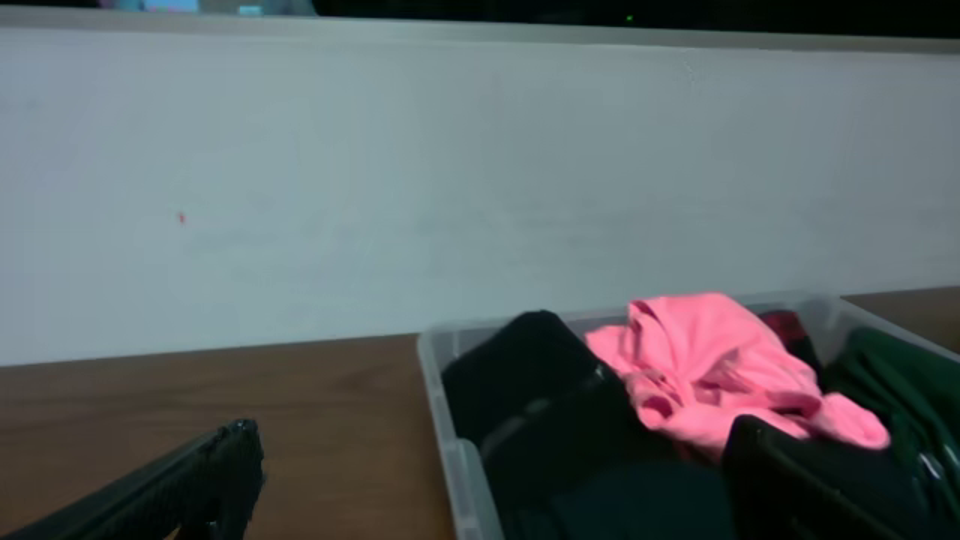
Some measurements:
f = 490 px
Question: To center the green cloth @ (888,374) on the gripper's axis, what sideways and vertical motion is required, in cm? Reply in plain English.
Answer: Move 28.3 cm right and 14.0 cm down.

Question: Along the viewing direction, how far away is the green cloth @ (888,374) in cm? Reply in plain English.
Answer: Maybe 33.6 cm.

